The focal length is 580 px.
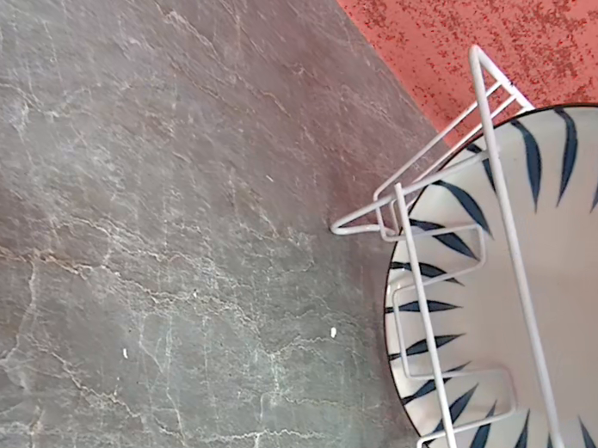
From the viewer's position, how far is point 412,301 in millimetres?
414

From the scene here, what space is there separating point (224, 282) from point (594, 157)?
7.87 inches

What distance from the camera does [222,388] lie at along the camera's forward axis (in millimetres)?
271

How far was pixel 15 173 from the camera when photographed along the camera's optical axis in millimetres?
211

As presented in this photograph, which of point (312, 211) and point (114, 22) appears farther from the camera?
point (312, 211)

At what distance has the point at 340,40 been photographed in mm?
506

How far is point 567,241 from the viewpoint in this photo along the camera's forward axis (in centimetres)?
34.6

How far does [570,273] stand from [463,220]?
2.80 inches

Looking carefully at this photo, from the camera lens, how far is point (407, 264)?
411 millimetres

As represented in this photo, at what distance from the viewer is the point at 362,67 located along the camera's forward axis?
0.53 m

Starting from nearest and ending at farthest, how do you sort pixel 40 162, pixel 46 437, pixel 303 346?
pixel 46 437
pixel 40 162
pixel 303 346

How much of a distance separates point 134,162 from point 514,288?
233mm

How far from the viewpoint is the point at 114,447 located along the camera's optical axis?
8.28 inches

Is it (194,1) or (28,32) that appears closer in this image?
(28,32)

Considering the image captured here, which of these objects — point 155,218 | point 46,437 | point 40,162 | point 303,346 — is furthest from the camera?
point 303,346

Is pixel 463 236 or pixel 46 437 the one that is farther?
pixel 463 236

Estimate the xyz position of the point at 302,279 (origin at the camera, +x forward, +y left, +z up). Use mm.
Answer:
(358, 0, -33)

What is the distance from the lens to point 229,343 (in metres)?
0.28

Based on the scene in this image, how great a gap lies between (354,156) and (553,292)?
175 millimetres

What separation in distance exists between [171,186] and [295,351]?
0.376ft

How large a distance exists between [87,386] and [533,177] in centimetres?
26.8

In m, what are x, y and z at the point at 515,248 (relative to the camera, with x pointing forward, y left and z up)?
(0.315, -0.104, -0.014)

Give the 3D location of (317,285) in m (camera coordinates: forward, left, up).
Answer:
(0.372, -0.009, -0.038)
